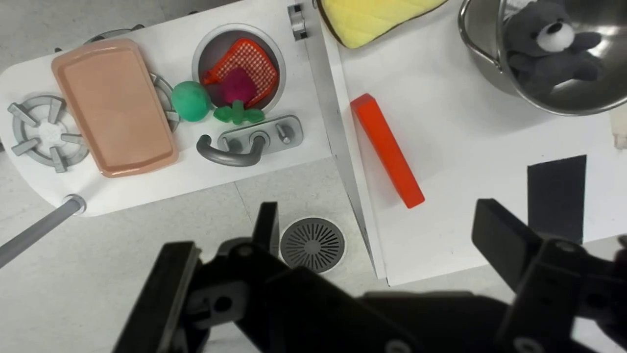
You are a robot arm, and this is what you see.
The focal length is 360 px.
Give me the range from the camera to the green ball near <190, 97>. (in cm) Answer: 58.4cm
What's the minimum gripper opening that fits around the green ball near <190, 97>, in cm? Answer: 5.9cm
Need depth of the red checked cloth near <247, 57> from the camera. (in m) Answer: 0.648m
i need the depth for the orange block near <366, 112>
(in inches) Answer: 10.0in
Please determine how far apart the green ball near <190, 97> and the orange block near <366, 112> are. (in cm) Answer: 41.4cm
